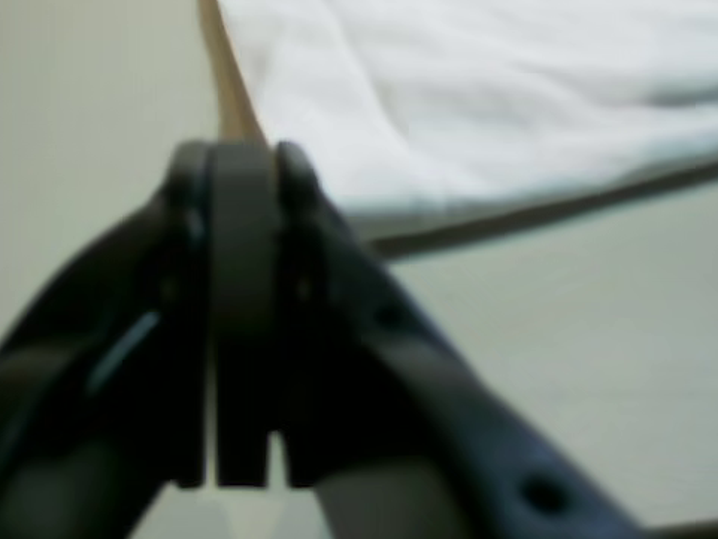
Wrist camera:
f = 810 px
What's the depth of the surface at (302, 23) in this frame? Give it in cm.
About 23.0 cm from the camera.

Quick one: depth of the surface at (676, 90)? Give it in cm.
The camera is 20.6 cm from the surface at (676, 90).

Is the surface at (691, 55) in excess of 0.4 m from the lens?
no

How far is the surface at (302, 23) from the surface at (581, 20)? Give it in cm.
Somewhere around 7.5 cm.

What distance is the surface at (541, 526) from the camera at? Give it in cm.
6.4 cm.

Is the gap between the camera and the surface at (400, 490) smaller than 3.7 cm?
no

